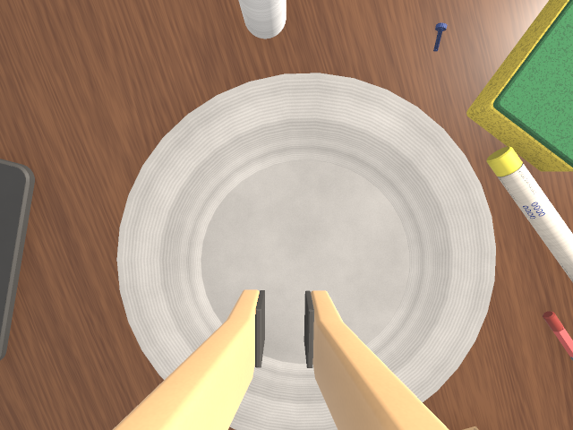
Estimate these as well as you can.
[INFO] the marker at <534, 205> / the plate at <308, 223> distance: 15.7 cm.
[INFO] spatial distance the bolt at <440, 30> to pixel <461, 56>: 2.4 cm.
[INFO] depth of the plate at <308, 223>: 25.1 cm.
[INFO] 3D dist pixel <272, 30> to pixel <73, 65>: 14.3 cm.
